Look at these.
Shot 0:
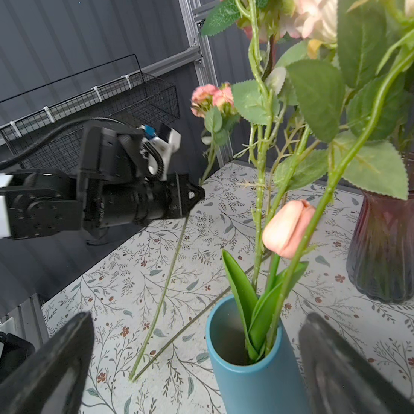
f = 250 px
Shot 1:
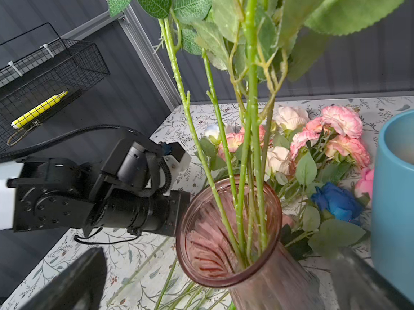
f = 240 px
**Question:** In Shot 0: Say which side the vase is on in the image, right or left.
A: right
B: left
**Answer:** A

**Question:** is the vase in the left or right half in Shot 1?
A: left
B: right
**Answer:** B

